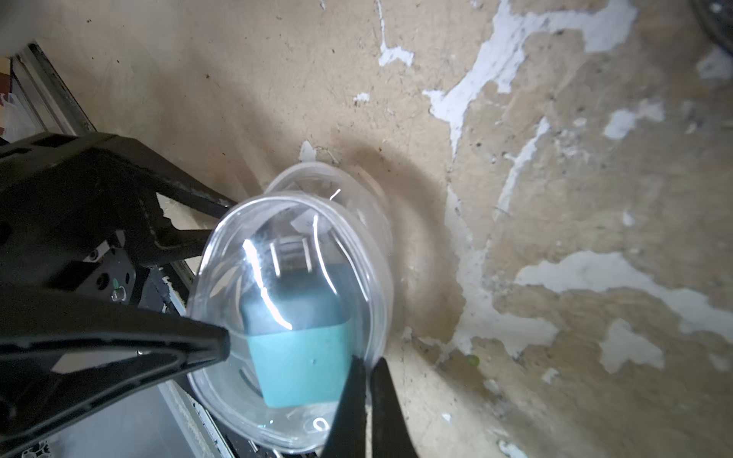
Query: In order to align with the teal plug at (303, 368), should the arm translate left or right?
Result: left
